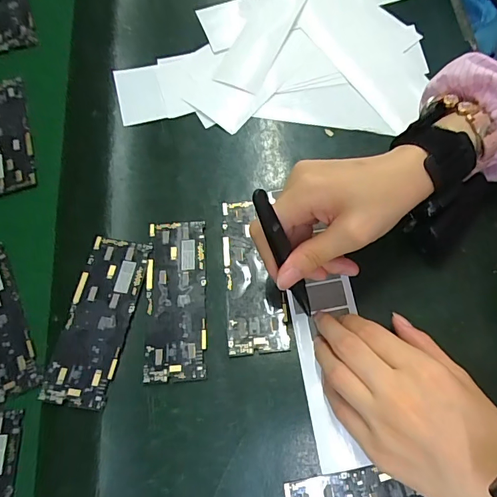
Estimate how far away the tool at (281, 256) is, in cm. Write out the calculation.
Edges: (257, 189), (308, 317)
True size across the view ≈ 9.1 cm
Size in pixels = √((308 − 257)² + (317 − 189)²) = 138 px
Focal length ≈ 410 px
Depth = focal length × true size / size in pixels = 410 × 9.1 / 138 = 27.0 cm
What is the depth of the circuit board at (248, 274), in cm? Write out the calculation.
Edges: (247, 200), (259, 355)
True size across the view ≈ 11.9 cm
Size in pixels = √((259 − 247)² + (355 − 200)²) = 155 px
Depth = focal length × true size / size in pixels = 410 × 11.9 / 155 = 31.5 cm
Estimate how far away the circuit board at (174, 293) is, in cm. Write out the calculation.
Edges: (173, 223), (173, 383)
True size across the view ≈ 12.0 cm
Size in pixels = 383 − 223 = 160 px
Depth = focal length × true size / size in pixels = 410 × 12.0 / 160 = 30.8 cm
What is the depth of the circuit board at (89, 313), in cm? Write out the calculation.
Edges: (123, 240), (67, 406)
True size across the view ≈ 12.8 cm
Size in pixels = √((123 − 67)² + (406 − 240)²) = 175 px
Depth = focal length × true size / size in pixels = 410 × 12.8 / 175 = 30.0 cm
